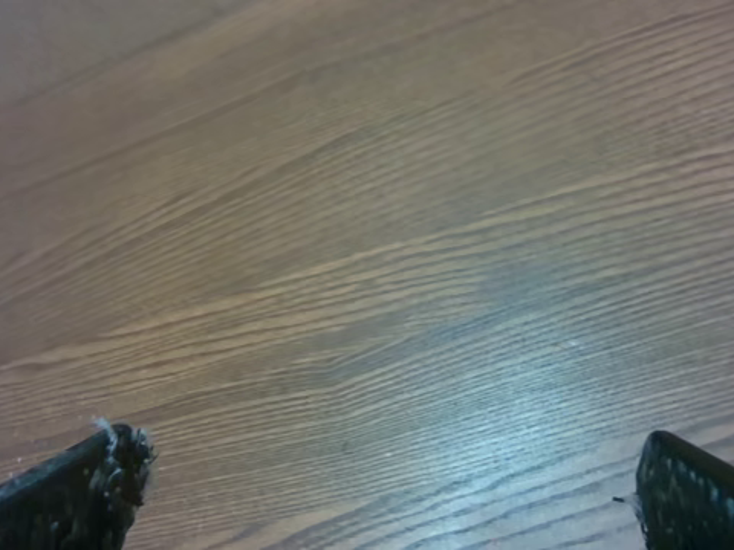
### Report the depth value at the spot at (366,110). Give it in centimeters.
42.9 cm

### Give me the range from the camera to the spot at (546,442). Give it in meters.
0.266 m

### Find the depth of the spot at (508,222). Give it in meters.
0.333 m

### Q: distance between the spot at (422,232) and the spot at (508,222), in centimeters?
6.0 cm

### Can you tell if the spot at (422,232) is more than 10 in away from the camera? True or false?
True

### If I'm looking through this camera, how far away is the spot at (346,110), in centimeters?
43.7 cm

